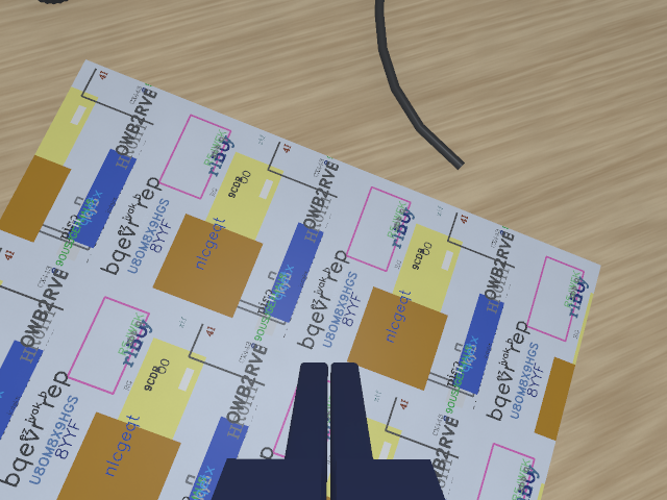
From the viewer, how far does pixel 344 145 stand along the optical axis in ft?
0.931

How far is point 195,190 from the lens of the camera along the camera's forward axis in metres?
0.269

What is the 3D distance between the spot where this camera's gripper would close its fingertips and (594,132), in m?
0.232

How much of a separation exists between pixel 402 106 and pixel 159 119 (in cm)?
12.9

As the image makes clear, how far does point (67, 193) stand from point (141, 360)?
0.299 ft

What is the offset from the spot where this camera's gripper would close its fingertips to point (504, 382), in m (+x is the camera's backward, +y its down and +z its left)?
(-0.099, 0.022, -0.090)

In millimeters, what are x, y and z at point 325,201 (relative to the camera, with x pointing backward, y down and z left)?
(-276, -25, 4)

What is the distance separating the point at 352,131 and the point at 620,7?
0.189m

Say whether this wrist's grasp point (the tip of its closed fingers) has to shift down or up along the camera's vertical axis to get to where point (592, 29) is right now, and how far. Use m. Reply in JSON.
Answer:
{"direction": "up", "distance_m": 0.179}

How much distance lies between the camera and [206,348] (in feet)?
0.838

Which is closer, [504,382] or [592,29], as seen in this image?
[504,382]

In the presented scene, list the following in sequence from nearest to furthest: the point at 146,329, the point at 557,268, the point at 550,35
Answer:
the point at 146,329, the point at 557,268, the point at 550,35

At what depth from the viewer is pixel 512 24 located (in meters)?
0.311

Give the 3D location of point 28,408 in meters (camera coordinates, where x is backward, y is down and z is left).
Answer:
(-0.241, 0.073, 0.140)

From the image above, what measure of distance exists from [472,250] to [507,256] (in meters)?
0.019

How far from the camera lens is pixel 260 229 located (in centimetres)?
26.9

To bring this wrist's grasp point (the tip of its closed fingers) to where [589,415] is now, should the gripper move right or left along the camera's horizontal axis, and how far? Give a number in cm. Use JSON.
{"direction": "right", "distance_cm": 13.4}

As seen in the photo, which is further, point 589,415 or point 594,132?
point 594,132

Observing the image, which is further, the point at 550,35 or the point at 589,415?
the point at 550,35

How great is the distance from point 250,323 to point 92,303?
0.076 m

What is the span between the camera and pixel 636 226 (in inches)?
11.66

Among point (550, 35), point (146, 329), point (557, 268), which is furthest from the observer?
point (550, 35)

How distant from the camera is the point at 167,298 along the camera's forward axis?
0.845 ft

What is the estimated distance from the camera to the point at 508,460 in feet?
0.864

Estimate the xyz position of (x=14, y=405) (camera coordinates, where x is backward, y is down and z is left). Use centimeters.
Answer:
(-24.0, 7.1, 14.6)

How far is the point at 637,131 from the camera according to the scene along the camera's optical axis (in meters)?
0.308

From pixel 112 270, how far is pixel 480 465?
206mm
